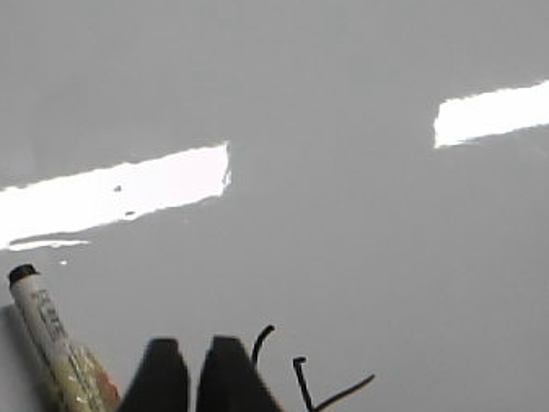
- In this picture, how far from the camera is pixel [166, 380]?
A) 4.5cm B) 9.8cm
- B
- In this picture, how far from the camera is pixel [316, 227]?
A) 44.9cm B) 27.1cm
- A
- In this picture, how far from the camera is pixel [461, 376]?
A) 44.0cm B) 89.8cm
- A
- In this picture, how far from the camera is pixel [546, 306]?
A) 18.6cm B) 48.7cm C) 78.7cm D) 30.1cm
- B
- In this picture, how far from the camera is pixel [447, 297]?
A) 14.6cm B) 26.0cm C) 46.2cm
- C
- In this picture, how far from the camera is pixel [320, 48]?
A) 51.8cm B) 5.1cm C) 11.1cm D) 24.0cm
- A
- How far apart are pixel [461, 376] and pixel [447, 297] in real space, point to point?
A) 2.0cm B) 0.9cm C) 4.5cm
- C
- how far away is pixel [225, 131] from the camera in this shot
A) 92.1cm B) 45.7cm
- B
